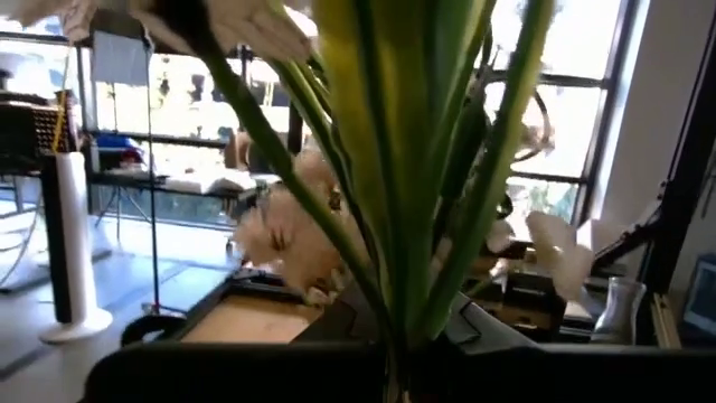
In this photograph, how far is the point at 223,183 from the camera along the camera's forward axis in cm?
199.7

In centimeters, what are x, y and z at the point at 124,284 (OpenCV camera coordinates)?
(-161.6, 54.7, 245.3)

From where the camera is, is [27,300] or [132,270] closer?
[27,300]

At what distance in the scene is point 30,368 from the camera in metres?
1.619

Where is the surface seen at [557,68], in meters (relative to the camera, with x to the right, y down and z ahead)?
(1.571, -1.087, 2.871)

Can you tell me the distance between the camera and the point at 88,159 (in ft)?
6.557

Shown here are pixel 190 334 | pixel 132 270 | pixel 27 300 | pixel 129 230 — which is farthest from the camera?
pixel 129 230

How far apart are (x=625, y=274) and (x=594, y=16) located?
9.644ft

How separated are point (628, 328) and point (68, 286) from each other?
2.346 meters

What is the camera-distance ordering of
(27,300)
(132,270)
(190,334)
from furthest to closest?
(132,270) → (27,300) → (190,334)

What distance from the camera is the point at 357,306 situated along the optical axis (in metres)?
0.071

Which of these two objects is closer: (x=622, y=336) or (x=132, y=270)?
(x=622, y=336)

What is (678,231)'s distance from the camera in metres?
0.557

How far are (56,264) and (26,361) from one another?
1.481ft

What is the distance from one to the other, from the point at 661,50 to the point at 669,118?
1.500 feet

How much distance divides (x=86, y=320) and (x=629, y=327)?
2408mm

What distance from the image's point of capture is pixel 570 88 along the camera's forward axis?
2.916 metres

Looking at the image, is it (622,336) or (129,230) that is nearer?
(622,336)

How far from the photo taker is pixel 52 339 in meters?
1.810

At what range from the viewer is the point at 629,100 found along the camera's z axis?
8.388 feet

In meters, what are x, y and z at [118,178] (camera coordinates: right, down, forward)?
(-1.341, -0.145, 1.979)

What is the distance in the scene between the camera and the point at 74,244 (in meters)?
1.823

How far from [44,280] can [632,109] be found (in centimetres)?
421.5
